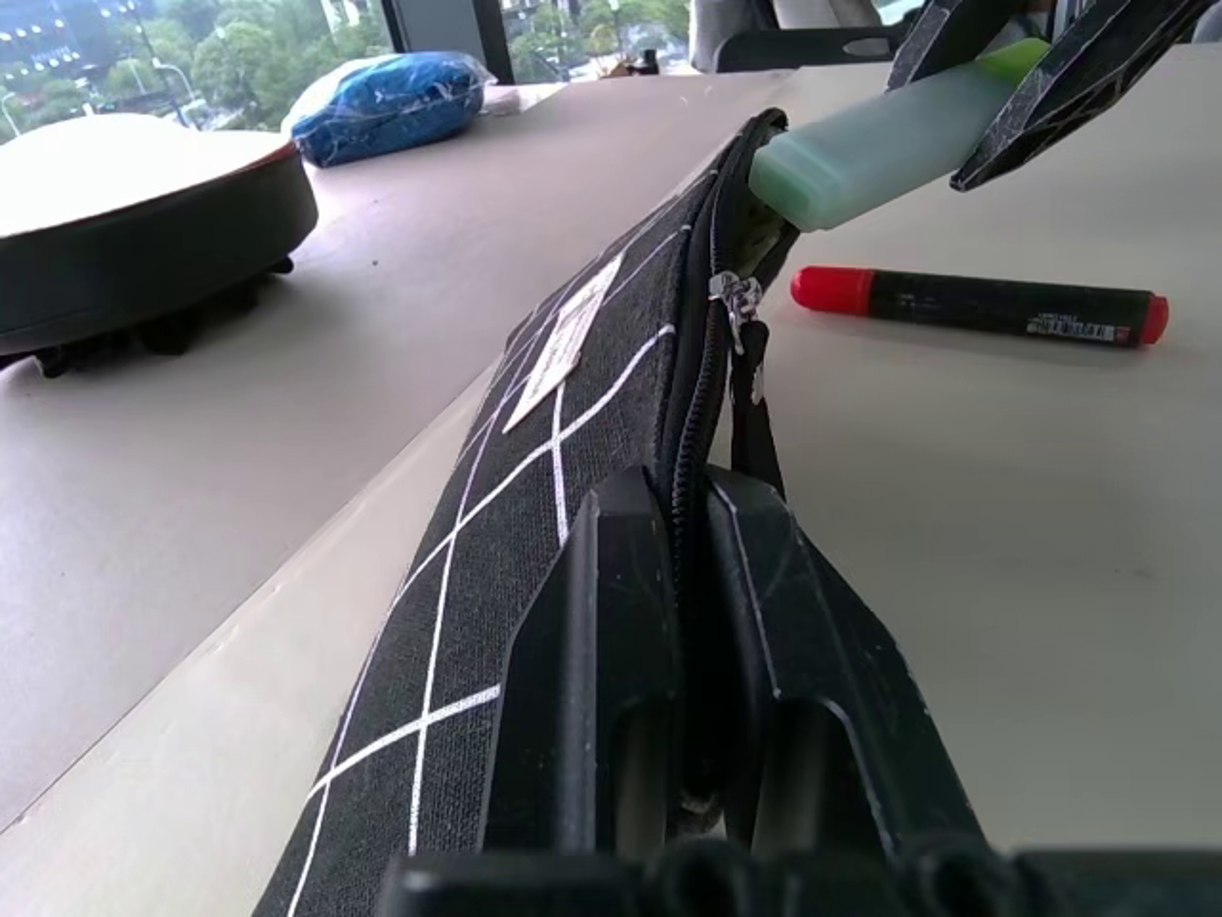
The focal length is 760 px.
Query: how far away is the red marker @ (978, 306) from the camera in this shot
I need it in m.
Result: About 0.258 m.
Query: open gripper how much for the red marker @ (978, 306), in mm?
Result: About 18 mm.
